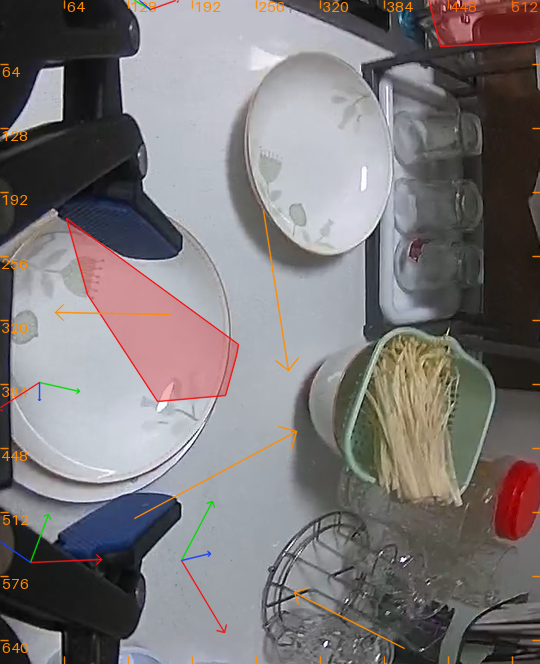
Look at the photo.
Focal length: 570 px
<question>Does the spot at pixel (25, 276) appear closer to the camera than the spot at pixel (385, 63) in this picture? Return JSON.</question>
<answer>{"result": true}</answer>
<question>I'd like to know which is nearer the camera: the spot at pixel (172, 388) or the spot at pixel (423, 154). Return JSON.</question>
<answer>{"result": "spot at pixel (172, 388)"}</answer>
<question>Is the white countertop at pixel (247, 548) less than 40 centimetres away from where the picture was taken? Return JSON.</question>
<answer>{"result": false}</answer>
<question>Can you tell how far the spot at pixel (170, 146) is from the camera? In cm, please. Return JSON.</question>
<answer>{"result_cm": 42.3}</answer>
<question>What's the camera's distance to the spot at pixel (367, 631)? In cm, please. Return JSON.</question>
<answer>{"result_cm": 48.0}</answer>
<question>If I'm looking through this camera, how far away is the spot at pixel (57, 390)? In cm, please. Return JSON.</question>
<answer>{"result_cm": 37.7}</answer>
